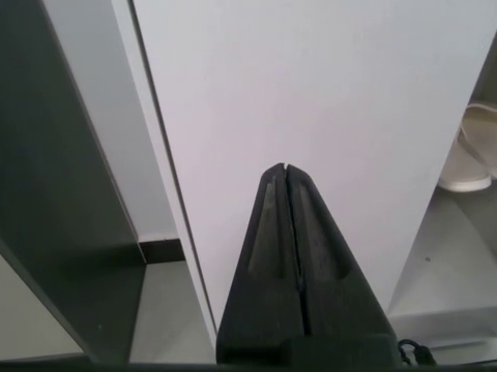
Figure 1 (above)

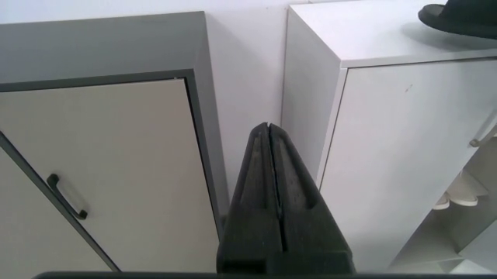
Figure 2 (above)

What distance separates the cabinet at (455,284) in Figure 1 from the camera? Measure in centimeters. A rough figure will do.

Roughly 52 cm from the viewpoint.

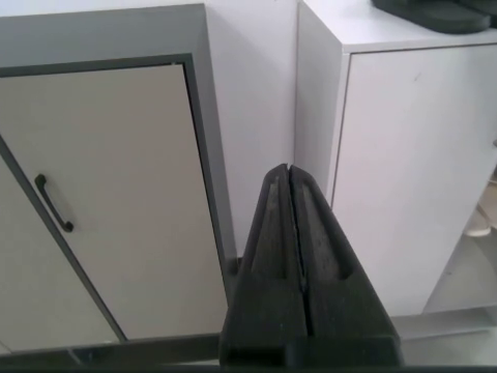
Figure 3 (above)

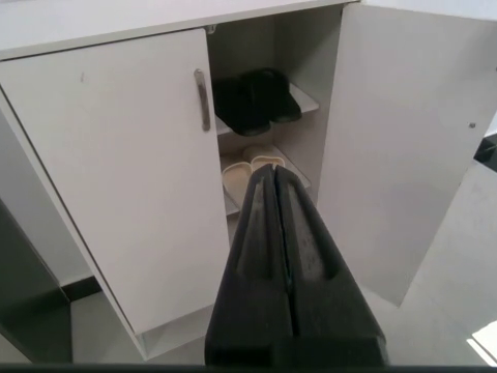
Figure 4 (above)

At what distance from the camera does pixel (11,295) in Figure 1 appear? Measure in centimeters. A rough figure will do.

Roughly 38 cm.

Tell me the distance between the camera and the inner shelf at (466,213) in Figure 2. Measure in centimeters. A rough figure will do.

Its depth is about 68 cm.

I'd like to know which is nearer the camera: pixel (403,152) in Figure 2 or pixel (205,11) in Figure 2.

Pixel (403,152) in Figure 2 is closer.

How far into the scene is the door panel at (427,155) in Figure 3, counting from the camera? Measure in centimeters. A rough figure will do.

Its depth is about 46 cm.

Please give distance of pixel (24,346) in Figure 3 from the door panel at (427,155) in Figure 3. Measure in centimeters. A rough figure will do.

Somewhere around 88 cm.

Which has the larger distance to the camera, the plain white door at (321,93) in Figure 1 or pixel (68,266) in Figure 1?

Pixel (68,266) in Figure 1.

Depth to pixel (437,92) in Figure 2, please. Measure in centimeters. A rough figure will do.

Estimated at 34 cm.

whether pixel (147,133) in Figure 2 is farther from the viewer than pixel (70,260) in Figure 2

No.

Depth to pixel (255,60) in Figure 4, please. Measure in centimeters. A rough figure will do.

77 cm or so.

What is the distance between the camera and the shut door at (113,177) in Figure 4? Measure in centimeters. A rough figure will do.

It's roughly 49 cm from the lens.

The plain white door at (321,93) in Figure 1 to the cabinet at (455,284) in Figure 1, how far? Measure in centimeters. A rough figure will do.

I get 45 cm.

